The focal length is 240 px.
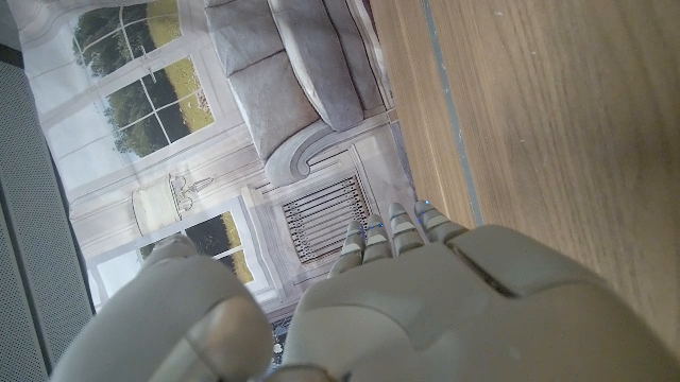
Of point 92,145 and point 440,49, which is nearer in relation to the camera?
point 440,49

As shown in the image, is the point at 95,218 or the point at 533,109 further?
the point at 95,218

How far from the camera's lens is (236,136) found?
1.799ft

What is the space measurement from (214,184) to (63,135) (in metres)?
0.389

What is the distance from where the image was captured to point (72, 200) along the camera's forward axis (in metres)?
0.576

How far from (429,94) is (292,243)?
0.385 m

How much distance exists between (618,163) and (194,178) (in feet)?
2.159

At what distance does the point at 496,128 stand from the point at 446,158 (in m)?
0.119

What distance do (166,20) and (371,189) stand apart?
597 millimetres

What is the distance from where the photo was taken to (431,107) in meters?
0.322

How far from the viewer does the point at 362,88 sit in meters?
0.529

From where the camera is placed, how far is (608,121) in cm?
11.1

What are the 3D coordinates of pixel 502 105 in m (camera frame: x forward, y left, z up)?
(0.182, -0.124, 0.069)

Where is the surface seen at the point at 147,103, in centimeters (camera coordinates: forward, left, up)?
(55.0, 45.3, 21.4)

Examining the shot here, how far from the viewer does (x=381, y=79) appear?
52.9 cm

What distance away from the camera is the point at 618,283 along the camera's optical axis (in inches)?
4.92

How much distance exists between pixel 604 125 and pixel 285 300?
0.556 meters

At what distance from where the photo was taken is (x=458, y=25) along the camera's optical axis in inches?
8.34

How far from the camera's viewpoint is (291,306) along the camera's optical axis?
54.1 cm

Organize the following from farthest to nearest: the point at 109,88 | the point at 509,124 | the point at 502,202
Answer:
1. the point at 109,88
2. the point at 502,202
3. the point at 509,124

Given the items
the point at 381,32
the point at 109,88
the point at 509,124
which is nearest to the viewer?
the point at 509,124

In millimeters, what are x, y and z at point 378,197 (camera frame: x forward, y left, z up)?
(533, -85, 10)
